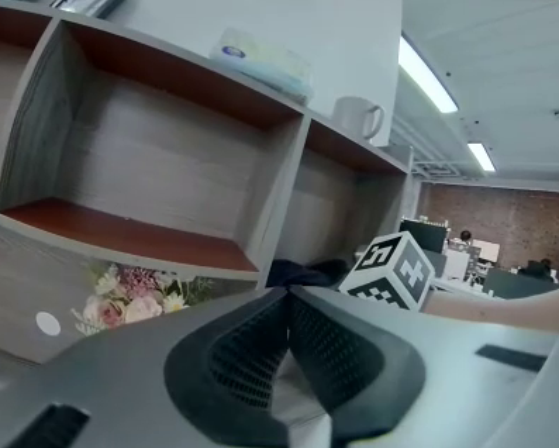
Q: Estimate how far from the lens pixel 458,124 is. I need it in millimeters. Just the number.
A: 2283
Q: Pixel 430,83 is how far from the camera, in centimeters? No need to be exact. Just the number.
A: 134
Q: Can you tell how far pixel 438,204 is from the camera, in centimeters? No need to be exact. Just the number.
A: 397
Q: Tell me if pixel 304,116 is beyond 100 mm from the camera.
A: yes
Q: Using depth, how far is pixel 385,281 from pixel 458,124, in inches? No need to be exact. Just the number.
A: 140
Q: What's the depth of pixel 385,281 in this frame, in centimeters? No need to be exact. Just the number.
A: 20
